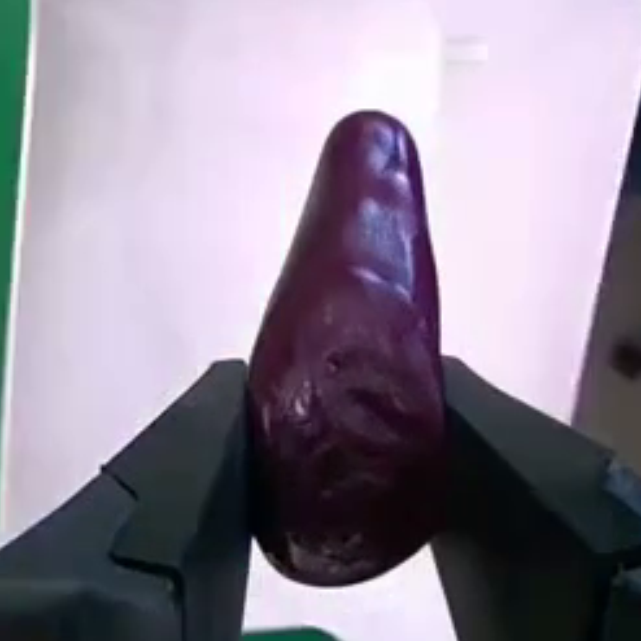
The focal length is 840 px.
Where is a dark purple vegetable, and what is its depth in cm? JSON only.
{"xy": [346, 359], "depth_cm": 8.6}
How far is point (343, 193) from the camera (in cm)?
9.7
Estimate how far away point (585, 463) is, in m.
0.07
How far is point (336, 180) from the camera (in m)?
0.10
